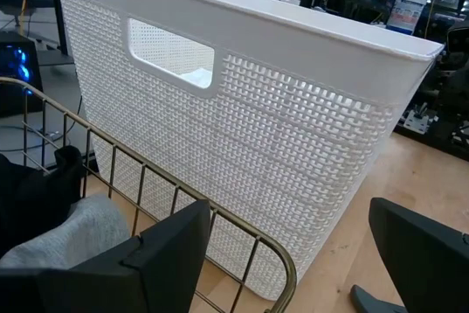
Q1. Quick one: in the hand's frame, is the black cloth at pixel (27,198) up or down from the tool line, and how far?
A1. 1.1 in down.

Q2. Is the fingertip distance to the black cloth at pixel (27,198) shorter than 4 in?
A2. No.

